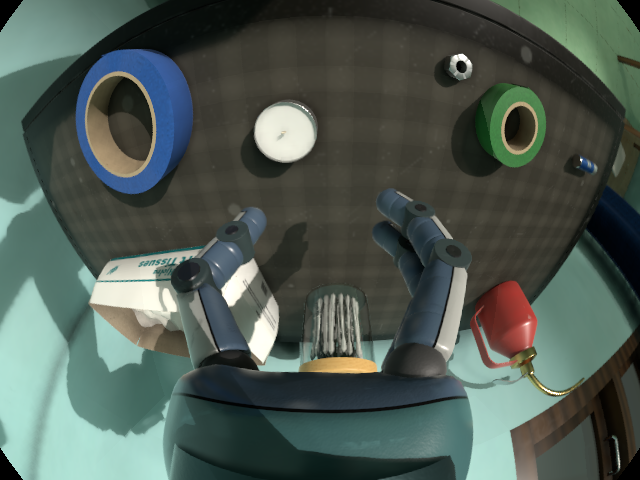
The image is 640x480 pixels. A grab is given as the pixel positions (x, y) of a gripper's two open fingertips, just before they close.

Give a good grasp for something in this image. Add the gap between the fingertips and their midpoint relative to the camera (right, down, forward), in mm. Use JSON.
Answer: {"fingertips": [[493, 170], [519, 72]], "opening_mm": 85, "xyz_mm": [141, -88, 115]}

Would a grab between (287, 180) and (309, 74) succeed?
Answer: Yes

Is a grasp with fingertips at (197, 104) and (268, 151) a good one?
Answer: No

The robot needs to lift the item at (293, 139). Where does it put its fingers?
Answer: [[248, 105], [325, 154]]

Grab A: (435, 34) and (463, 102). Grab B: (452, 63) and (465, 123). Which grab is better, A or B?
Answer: A

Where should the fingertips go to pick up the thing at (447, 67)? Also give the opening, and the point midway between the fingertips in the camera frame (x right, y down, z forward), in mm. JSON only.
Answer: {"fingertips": [[451, 37], [458, 94]], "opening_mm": 40, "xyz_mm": [88, -112, 100]}

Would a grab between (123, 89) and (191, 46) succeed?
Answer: No

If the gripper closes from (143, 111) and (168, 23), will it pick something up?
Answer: Yes

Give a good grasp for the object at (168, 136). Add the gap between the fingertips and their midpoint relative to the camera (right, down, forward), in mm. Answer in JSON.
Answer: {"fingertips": [[140, 147], [156, 193]], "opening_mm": 43, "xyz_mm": [-141, -56, 146]}

